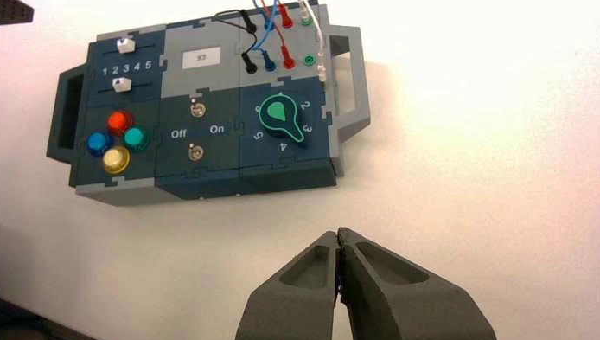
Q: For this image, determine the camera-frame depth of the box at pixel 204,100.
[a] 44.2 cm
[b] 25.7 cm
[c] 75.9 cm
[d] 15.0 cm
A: [a] 44.2 cm
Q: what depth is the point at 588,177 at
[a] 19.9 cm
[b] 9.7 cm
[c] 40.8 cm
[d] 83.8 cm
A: [c] 40.8 cm
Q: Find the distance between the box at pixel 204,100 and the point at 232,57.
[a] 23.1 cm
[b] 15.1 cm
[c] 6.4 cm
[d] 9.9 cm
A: [c] 6.4 cm
